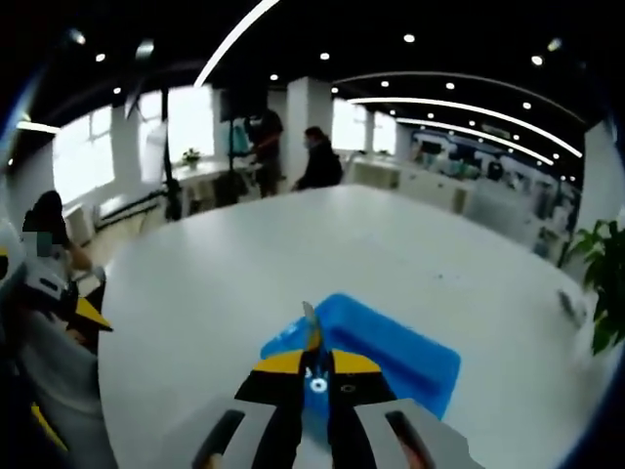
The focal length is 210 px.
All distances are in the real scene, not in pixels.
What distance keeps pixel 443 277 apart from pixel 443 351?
24.6cm

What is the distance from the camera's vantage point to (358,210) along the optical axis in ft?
2.25

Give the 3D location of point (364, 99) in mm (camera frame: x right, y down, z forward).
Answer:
(1209, -3688, 3993)

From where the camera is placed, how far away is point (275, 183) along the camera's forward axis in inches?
103.84

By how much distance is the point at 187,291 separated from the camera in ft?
0.98

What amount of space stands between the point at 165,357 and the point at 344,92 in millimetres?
5572

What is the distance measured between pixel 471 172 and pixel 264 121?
14.947 ft

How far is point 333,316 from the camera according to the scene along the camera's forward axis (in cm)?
24.4

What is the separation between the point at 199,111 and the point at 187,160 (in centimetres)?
149.9

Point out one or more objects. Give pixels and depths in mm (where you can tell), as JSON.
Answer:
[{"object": "container", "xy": [400, 362], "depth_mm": 200}, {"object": "tweezers", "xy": [310, 327]}]

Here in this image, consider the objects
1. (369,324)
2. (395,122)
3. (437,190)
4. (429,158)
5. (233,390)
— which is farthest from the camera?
(395,122)

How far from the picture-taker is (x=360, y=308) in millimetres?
225

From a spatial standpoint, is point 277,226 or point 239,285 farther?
point 277,226

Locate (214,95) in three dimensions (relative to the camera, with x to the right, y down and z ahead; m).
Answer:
(-1.990, -3.048, 2.877)

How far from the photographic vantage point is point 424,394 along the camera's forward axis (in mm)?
165

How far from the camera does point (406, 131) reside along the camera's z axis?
4.87 meters

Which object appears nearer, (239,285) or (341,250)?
(239,285)

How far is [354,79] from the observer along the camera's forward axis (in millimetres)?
3085
